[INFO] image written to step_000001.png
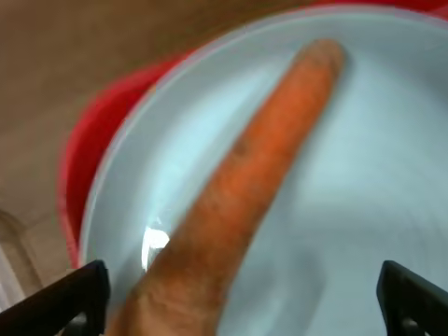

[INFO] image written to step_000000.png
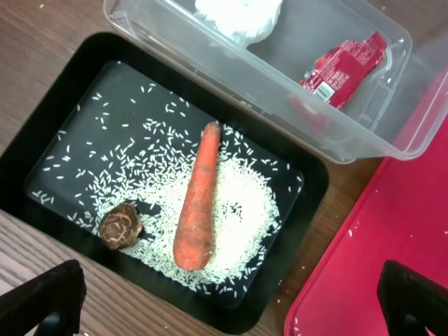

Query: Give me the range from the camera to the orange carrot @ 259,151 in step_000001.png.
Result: approx. 10.4 cm
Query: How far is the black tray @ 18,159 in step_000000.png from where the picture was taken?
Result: approx. 27.5 cm
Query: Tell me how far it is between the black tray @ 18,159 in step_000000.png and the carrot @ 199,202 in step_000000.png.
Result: approx. 16.7 cm
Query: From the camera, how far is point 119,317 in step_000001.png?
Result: approx. 10.6 cm
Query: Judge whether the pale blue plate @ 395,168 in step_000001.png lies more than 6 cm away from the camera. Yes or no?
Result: yes
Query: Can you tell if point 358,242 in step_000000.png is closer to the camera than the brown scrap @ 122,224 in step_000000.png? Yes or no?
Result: no
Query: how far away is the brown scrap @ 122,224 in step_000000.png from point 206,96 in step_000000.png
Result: approx. 14.7 cm
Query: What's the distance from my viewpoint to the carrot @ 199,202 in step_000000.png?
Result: approx. 28.9 cm
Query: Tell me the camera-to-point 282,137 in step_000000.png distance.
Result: approx. 29.8 cm
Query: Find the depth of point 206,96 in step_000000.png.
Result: approx. 30.3 cm
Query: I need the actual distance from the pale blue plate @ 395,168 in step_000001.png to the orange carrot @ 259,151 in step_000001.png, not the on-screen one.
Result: approx. 5.7 cm
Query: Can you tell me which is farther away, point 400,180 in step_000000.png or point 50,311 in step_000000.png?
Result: point 400,180 in step_000000.png
